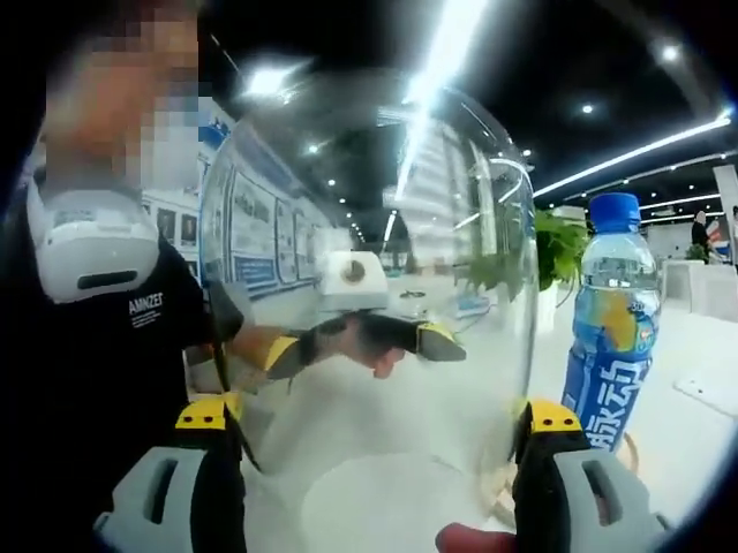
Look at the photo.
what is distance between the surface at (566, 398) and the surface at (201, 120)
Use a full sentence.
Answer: Between the surface at (566, 398) and the surface at (201, 120), the distance is 238.8 cm.
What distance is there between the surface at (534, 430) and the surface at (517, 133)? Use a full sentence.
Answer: The 3D distance between the surface at (534, 430) and the surface at (517, 133) comes to 359.3 cm.
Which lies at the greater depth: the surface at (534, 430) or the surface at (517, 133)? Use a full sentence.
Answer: Measured from the camera, the farther of the surface at (534, 430) and the surface at (517, 133) is the surface at (517, 133).
